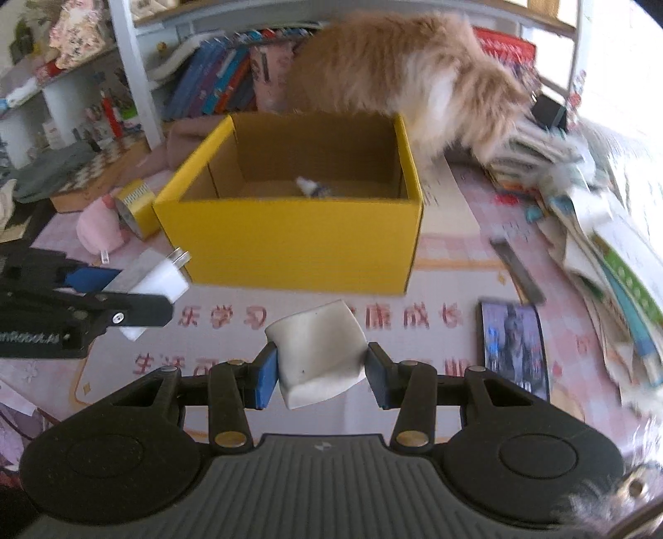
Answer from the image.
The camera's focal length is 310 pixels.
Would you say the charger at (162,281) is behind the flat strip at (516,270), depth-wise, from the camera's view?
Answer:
No.
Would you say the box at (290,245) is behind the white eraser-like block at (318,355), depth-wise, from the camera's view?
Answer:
Yes.
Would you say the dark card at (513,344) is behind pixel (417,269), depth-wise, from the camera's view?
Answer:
No.
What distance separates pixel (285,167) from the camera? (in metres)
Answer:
Roughly 0.449 metres from the viewpoint.
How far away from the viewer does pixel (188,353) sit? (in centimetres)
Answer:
About 28.5 centimetres.
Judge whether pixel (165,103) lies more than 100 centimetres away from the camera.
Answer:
No.
